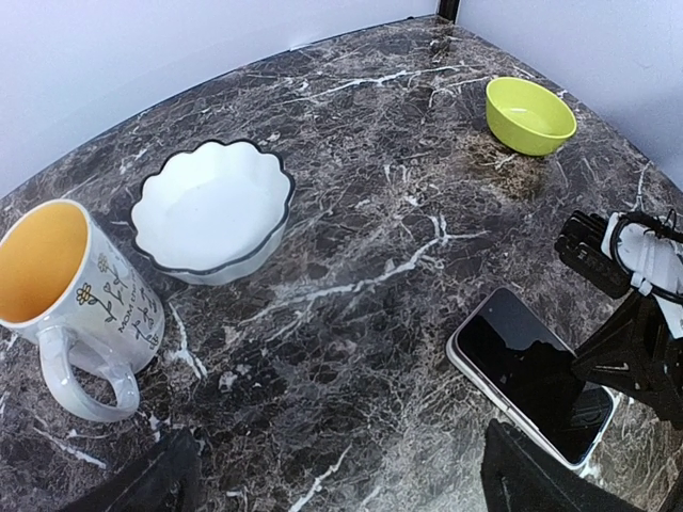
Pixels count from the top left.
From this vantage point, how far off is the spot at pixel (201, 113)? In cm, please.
40.8 centimeters.
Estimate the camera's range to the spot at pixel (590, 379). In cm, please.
21.8 centimeters.
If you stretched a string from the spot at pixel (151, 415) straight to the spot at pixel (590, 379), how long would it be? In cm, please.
33.0 centimeters.
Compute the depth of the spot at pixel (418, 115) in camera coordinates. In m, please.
0.402 meters.
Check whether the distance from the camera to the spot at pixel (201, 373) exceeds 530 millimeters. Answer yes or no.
No.
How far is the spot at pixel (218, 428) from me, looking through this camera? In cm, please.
23.0 centimeters.
